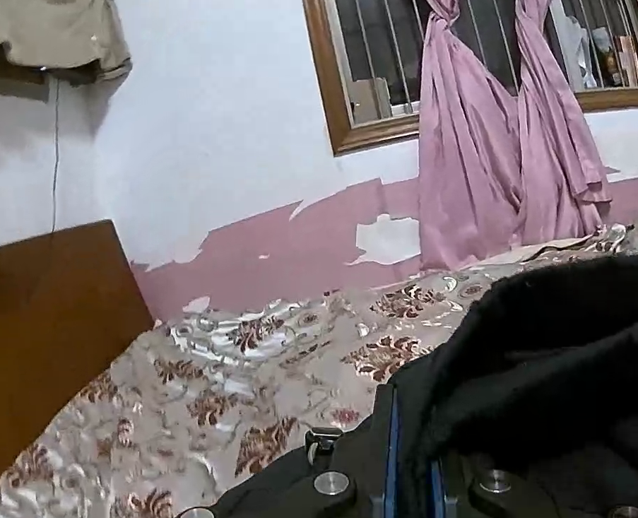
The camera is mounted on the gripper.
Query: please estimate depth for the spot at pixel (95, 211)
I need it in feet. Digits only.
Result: 4.9
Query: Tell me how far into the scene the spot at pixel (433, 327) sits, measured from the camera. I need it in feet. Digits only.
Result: 2.7
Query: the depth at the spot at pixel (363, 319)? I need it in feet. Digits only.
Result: 3.6
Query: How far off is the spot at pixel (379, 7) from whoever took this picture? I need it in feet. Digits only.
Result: 4.5
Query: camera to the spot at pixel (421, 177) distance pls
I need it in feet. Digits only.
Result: 4.5
